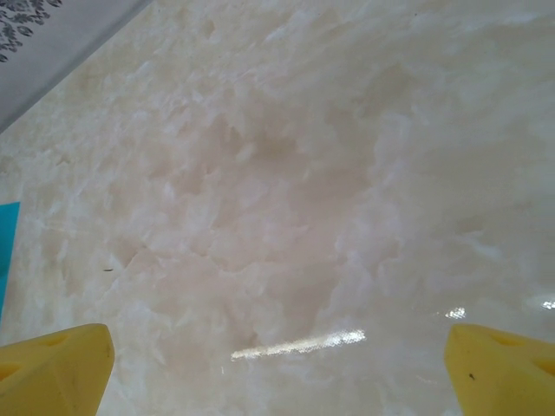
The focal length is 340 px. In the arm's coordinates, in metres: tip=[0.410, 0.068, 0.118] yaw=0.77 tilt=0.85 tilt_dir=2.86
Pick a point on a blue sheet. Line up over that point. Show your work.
Blue sheet: at (6, 251)
Going straight down, the gripper lands at: (375, 320)
Error right in the image ≈ -0.422 m
Error up in the image ≈ 0.069 m
Image right, in the arm's axes = (cos(yaw), sin(yaw)) = (cos(0.77), sin(0.77)) = (0.718, 0.696)
Image up, in the arm's axes = (-sin(yaw), cos(yaw)) = (-0.696, 0.718)
Move = error right × image right + error up × image up = -0.422 × (0.718, 0.696) + 0.069 × (-0.696, 0.718) = (-0.351, -0.244) m
Goal = tip + move = (0.410, 0.068) + (-0.351, -0.244) = (0.059, -0.176) m
Distance to move = √((-0.351)² + (-0.244)²) = 0.427 m
Lined up already (within 0.02 m)? 0.427 ≥ 0.02, so no
